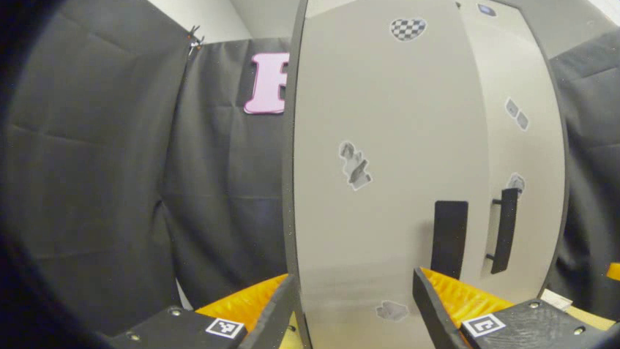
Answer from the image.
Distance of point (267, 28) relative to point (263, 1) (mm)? 416 mm.
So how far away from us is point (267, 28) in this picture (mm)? 2057 mm.
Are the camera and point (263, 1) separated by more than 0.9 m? Yes.
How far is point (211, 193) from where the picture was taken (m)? 0.865 m.
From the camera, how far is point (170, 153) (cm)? 87.1 cm.
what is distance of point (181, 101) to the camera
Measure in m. 0.916 m.
